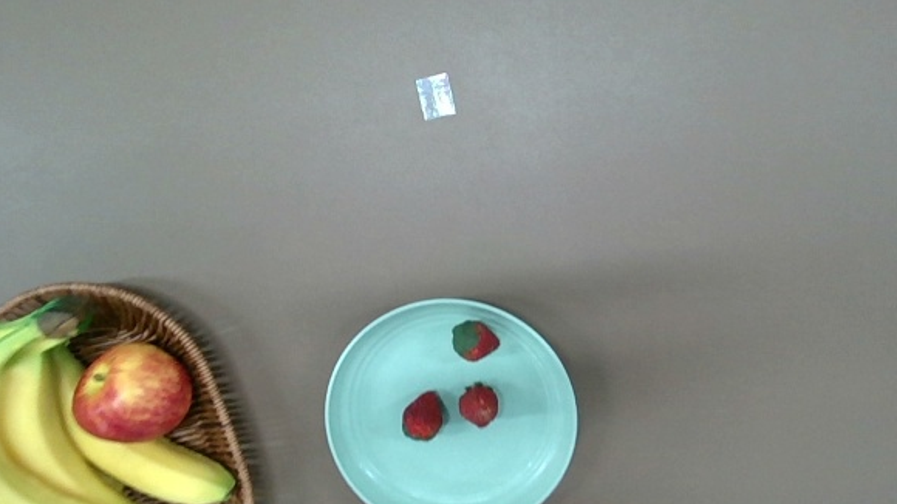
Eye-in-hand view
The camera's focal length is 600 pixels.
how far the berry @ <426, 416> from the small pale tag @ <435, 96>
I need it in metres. 0.242 m
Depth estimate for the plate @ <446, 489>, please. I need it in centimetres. 50.3 cm
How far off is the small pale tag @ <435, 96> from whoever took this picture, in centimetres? 44.3 cm
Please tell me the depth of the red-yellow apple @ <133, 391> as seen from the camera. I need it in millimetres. 425 mm
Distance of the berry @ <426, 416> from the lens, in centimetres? 46.5 cm
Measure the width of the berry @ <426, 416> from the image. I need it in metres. 0.037 m
